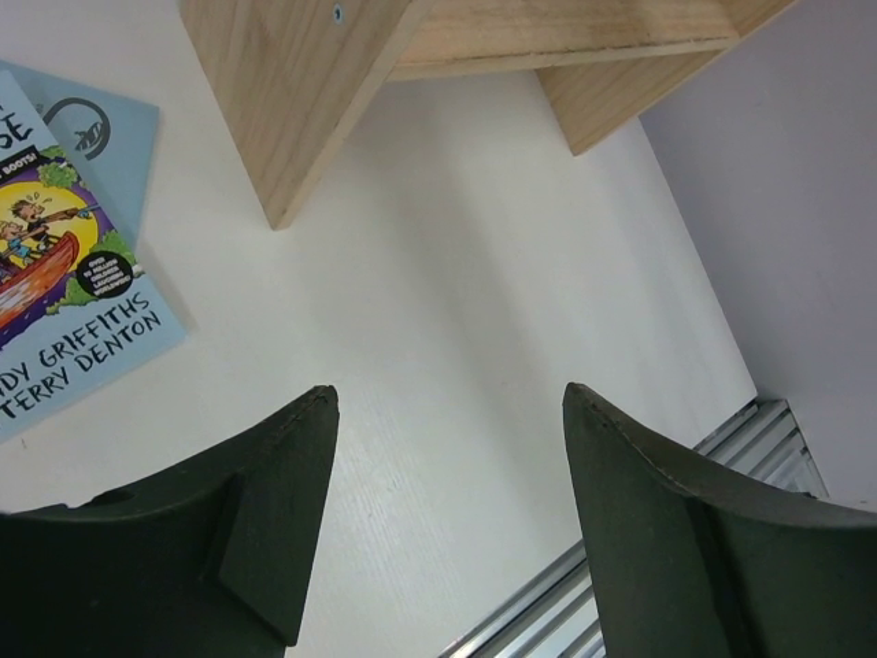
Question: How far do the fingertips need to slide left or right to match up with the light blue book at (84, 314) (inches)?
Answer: 9.2 in left

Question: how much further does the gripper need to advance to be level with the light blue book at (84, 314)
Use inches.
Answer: 5.6 in

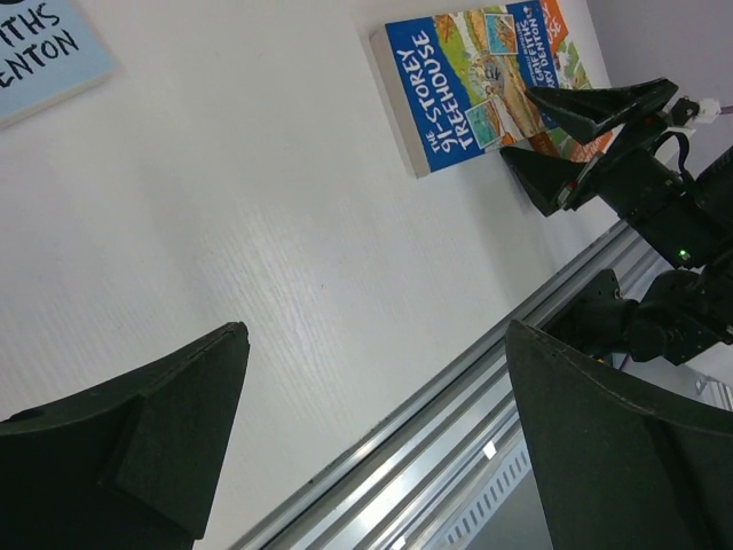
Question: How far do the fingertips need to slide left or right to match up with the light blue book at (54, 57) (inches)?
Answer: 6.9 in left

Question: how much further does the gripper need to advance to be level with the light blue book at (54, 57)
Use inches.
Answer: 6.4 in

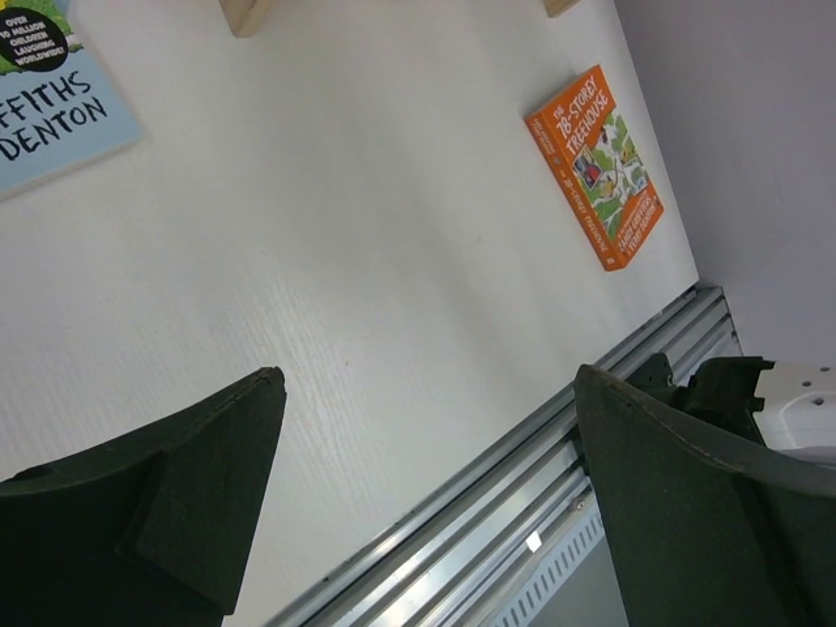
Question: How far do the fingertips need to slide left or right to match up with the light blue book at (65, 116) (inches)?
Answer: 7.6 in left

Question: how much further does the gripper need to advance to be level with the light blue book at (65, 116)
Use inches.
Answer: 6.6 in

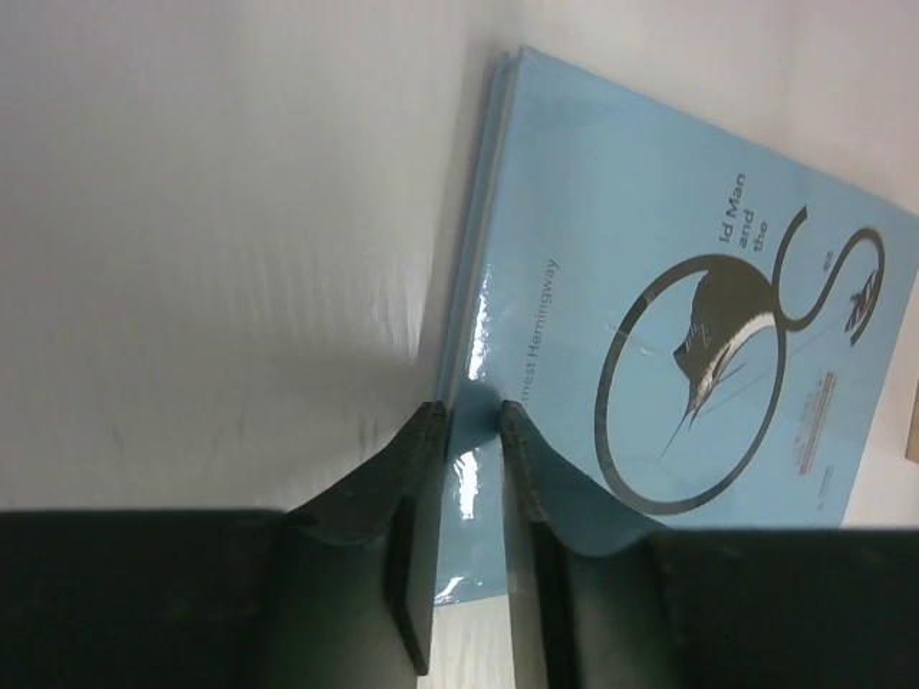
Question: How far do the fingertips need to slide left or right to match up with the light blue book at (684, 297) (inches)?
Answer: 2.6 in right

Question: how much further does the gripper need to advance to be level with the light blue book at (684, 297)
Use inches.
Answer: 1.8 in

